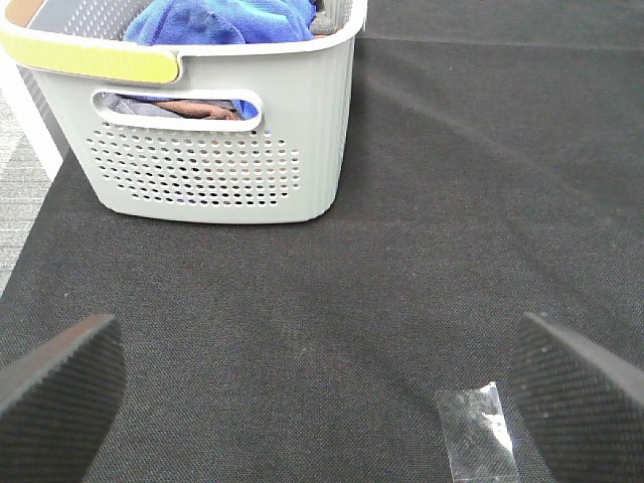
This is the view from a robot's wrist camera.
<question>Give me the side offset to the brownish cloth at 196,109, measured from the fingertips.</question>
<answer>115 mm to the left</answer>
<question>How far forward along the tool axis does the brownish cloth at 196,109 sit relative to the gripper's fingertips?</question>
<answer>Roughly 392 mm</answer>
